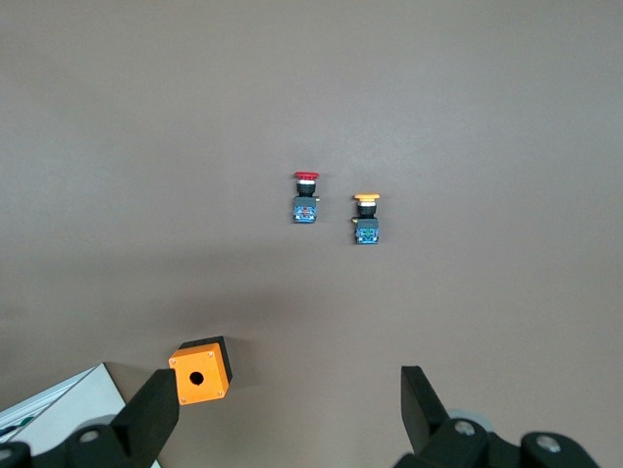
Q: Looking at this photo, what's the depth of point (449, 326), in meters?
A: 0.632 meters
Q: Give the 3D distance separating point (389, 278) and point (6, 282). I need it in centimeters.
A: 63.4 centimeters
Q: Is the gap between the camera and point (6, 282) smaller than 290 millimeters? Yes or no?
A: no
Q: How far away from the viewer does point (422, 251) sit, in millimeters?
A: 617 millimeters
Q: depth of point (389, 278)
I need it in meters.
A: 0.623 meters
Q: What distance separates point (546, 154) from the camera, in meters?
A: 0.596 meters
